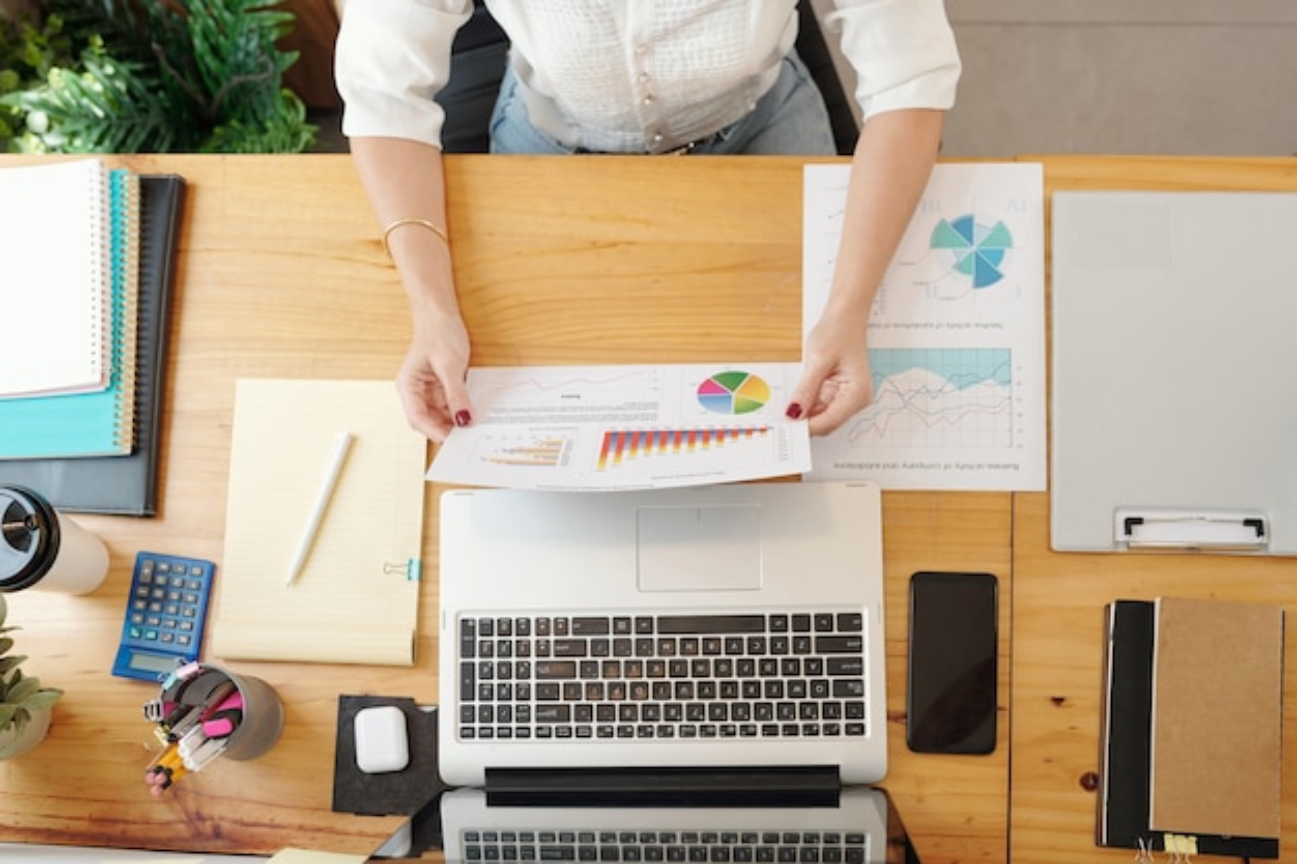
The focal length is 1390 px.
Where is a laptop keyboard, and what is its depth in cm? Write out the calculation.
Location: (666, 678)
Opposite edges: (463, 678), (865, 674)
Apparent size = sqrt((865 - 463)^2 + (678 - 674)^2) = 402 px
Real size ≈ 33.1 cm
Distance = focal length * real size / apparent size = 1390 * 33.1 / 402 = 114.5 cm
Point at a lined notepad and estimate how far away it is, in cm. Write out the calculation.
Location: (347, 539)
Opposite edges: (318, 659), (326, 382)
Apparent size = sqrt((326 - 318)^2 + (659 - 382)^2) = 277 px
Real size ≈ 24.1 cm
Distance = focal length * real size / apparent size = 1390 * 24.1 / 277 = 120.9 cm
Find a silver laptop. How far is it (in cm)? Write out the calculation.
Location: (661, 628)
Opposite edges: (442, 632), (881, 624)
Apparent size = sqrt((881 - 442)^2 + (632 - 624)^2) = 439 px
Real size ≈ 36.3 cm
Distance = focal length * real size / apparent size = 1390 * 36.3 / 439 = 114.9 cm
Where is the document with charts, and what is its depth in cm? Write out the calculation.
Location: (626, 425)
Opposite edges: (448, 438), (804, 421)
Apparent size = sqrt((804 - 448)^2 + (438 - 421)^2) = 356 px
Real size ≈ 29.8 cm
Distance = focal length * real size / apparent size = 1390 * 29.8 / 356 = 116.4 cm
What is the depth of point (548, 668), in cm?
115.3
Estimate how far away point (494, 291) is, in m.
1.25
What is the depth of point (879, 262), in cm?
118.9
